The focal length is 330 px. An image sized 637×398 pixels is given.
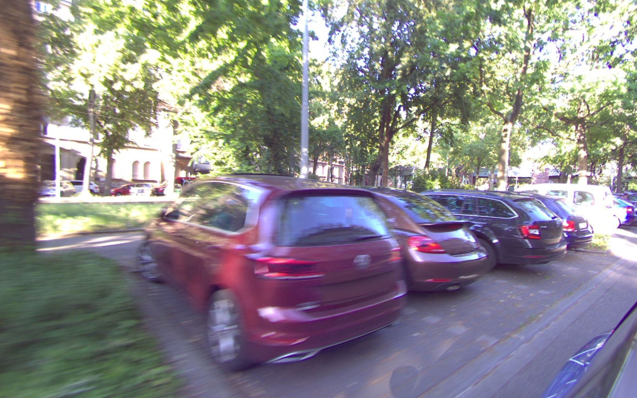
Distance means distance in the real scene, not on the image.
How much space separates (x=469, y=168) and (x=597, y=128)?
1707 inches

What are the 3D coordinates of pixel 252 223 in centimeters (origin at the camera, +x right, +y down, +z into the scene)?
(-53, 19, 267)

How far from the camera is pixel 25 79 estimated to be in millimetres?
3304

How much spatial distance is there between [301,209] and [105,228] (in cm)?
761

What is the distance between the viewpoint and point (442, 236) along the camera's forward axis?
173 inches

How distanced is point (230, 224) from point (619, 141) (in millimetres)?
35234

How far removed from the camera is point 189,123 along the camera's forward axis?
724 inches

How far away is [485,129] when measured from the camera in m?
30.5

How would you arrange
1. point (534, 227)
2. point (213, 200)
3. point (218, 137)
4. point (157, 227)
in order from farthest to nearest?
point (218, 137) → point (534, 227) → point (157, 227) → point (213, 200)

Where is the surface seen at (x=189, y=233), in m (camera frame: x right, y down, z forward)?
(-1.33, 0.34, 3.39)

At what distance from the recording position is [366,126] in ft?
57.1

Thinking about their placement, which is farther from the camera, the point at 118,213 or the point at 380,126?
the point at 380,126

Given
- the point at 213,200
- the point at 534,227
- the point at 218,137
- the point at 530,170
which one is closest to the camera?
the point at 213,200

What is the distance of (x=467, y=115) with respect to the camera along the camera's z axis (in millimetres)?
16132

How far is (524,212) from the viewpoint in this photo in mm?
5818

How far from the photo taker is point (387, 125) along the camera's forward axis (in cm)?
1671

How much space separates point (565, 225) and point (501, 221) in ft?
4.62

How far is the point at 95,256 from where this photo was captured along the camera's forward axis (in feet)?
19.2

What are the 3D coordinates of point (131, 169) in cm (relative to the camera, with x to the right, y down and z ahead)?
(-2165, -330, 3793)

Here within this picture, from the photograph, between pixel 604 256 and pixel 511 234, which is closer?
pixel 511 234

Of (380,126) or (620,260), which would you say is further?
(380,126)

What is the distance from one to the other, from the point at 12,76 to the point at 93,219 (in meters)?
6.27

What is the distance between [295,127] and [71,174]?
1199 inches
